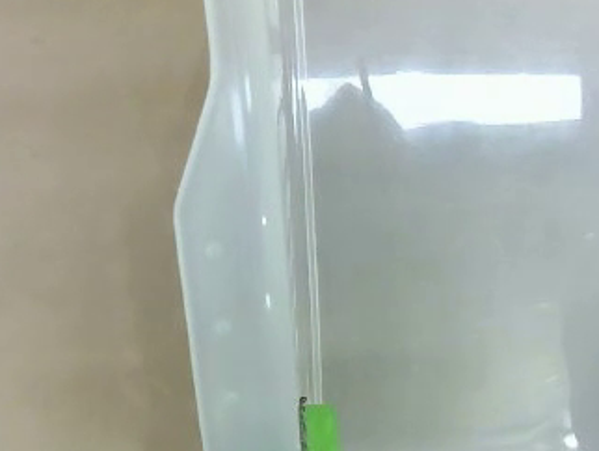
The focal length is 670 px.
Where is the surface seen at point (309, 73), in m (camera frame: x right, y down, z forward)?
(0.003, -0.035, 0.155)

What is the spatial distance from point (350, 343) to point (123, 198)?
6.8cm

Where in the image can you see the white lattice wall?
[246,347]

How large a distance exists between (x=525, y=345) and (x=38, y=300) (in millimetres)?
131

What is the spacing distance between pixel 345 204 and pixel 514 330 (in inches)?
2.35

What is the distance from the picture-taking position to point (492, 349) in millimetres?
177

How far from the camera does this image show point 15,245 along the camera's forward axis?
0.16 metres

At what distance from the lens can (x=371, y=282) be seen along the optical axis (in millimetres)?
168

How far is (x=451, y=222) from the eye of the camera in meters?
0.17

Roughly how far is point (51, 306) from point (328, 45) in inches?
3.70

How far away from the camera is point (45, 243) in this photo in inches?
6.24

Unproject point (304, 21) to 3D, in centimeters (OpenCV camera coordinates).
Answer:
(0.2, -4.7, 15.1)

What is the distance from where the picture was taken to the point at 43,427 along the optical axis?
0.17m

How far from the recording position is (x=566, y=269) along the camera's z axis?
0.17 meters

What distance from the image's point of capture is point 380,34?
154 mm
